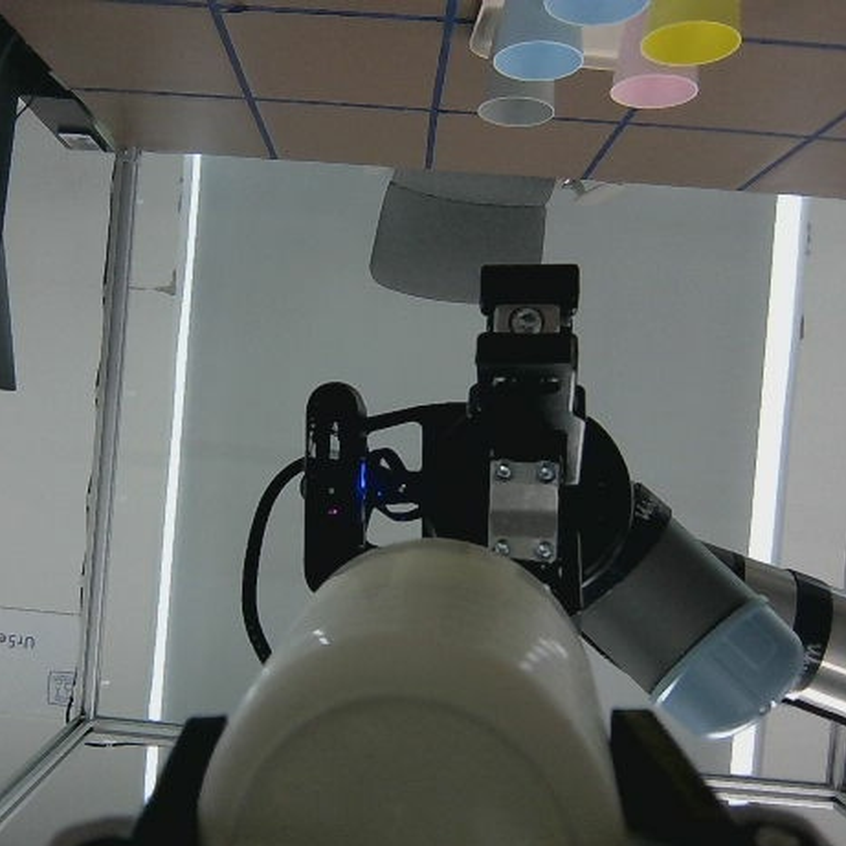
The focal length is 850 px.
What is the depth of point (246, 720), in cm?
12.9
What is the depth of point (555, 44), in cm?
70.2
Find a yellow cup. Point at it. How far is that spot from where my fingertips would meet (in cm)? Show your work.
Where the fingertips would meet: at (415, 747), depth ≈ 16.0 cm
Yellow cup: at (689, 32), depth ≈ 67.9 cm
Forward = object depth - fingertip depth = 67.9 - 16.0 = 51.9 cm
Right of the fingertips ≈ 25.7 cm
Down from the fingertips ≈ -38.4 cm
Total distance = √(forward² + right² + down²) = √(51.9² + 25.7² + (-38.4)²) = 69.5 cm
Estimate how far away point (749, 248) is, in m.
2.385
